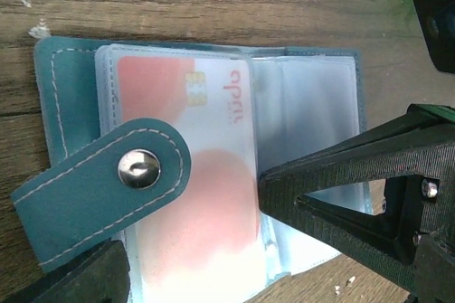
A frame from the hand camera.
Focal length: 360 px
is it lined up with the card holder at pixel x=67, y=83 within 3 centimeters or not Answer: No
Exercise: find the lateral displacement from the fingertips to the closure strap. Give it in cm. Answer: 4.3 centimeters to the left
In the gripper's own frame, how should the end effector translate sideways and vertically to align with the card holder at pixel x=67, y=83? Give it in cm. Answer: 5.7 centimeters to the left, then 4.3 centimeters up
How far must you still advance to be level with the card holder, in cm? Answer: About 2.2 centimeters
